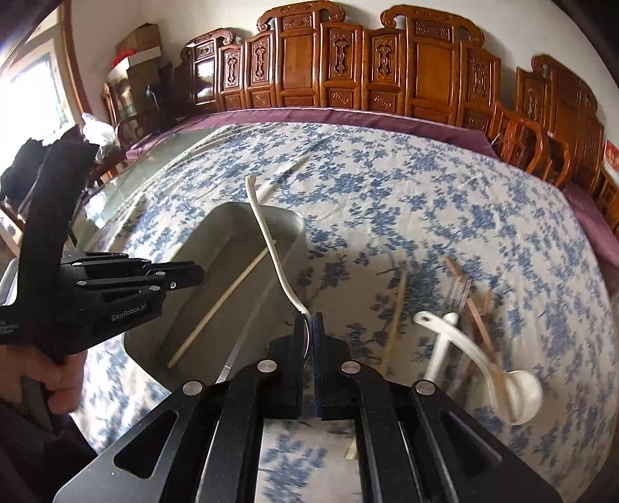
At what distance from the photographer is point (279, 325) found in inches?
8.97

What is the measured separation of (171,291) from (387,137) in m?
0.539

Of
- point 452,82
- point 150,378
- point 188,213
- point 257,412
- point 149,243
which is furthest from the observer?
point 452,82

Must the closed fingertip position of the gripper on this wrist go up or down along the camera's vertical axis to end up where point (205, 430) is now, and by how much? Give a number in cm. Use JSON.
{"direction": "down", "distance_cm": 1.6}

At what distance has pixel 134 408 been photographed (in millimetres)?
168

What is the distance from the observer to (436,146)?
0.463 meters

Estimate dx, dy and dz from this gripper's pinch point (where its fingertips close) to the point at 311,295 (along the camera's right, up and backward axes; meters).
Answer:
(0.002, 0.001, -0.118)

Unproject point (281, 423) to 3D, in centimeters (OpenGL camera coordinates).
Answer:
(-2.2, -13.8, -16.7)

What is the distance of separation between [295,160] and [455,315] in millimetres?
381

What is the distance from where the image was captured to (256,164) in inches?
17.60

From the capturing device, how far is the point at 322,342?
0.315 ft

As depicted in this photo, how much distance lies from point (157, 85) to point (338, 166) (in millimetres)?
1692

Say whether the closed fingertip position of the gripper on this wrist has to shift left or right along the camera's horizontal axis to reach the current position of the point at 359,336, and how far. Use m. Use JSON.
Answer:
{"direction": "right", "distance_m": 0.047}

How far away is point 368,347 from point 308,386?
0.066m

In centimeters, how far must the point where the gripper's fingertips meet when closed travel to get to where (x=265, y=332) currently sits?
8.5

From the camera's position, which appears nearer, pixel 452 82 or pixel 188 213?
pixel 188 213

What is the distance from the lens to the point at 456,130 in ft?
2.667

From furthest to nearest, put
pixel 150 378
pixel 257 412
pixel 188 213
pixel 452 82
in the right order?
1. pixel 452 82
2. pixel 188 213
3. pixel 150 378
4. pixel 257 412

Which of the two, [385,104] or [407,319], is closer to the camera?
[407,319]

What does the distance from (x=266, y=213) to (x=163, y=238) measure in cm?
19.5

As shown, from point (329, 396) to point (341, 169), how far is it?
1.299 feet

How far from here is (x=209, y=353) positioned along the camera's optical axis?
0.695 feet

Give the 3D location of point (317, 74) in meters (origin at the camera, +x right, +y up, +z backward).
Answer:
(0.047, 0.983, -0.973)

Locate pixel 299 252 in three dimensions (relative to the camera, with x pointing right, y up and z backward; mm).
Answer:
(-8, 8, -236)

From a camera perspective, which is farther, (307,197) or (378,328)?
(307,197)

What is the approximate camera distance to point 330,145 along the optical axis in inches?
18.56

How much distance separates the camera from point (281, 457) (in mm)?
147
